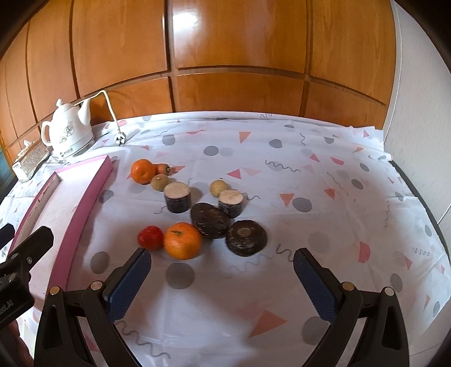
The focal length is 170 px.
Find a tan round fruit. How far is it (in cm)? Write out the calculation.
Position in the image: (218, 186)
Edge pixels: (210, 193), (224, 181)
Span in pixels = sqrt((224 - 210)**2 + (193 - 181)**2) = 18 px
True span ~ 2.4 cm
Distance = focal length * true span / span in pixels = 170 * 2.4 / 18 = 22.7 cm
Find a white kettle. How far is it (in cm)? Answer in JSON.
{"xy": [79, 133], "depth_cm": 35.1}
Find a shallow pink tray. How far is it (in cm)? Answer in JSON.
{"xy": [80, 180], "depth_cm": 27.6}
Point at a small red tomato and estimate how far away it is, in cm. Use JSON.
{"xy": [151, 236], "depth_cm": 17.2}
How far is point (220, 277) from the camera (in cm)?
15.9
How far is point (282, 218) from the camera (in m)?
0.215
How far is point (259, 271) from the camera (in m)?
0.163
